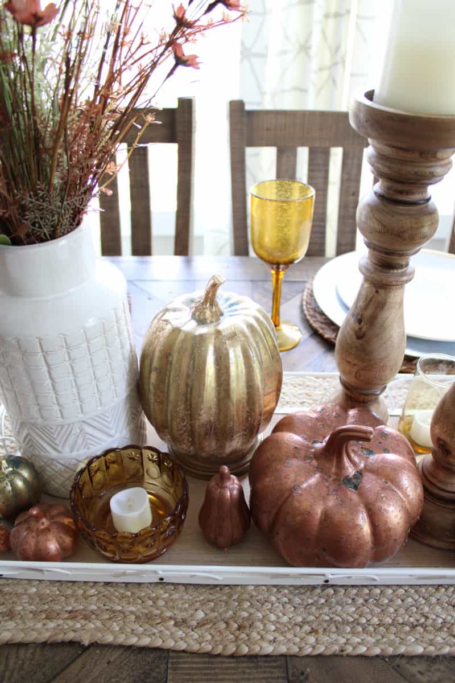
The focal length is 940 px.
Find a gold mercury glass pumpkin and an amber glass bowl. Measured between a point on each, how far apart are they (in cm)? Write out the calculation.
Gold mercury glass pumpkin: pixel (210, 378), depth ≈ 82.0 cm
Amber glass bowl: pixel (119, 479), depth ≈ 87.9 cm
Offset in the image plane ≈ 13.0 cm
Depth offset = 87.9 - 82.0 = 5.9 cm
Distance = sqrt(offset in the image plane^2 + depth offset^2) = sqrt(13.0^2 + 5.9^2) = 14.3 cm
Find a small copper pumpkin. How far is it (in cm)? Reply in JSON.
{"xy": [334, 488], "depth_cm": 78.4}
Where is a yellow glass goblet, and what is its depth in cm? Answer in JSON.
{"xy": [281, 238], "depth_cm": 106.3}
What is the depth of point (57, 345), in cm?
77.5
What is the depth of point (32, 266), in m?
0.753
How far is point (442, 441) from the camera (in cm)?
81.0
